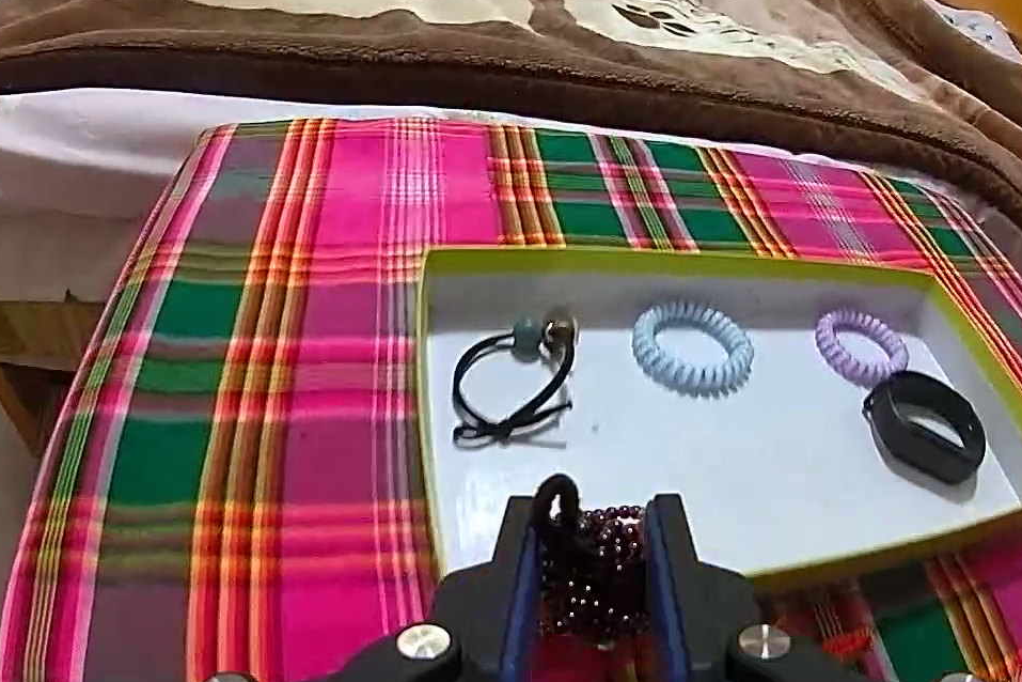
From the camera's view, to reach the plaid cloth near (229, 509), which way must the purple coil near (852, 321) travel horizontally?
left

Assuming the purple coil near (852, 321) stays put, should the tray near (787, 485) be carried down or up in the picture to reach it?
up

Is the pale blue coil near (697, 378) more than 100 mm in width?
no

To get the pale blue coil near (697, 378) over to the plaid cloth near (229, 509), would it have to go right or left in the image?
left

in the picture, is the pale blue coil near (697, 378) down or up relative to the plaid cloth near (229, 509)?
up

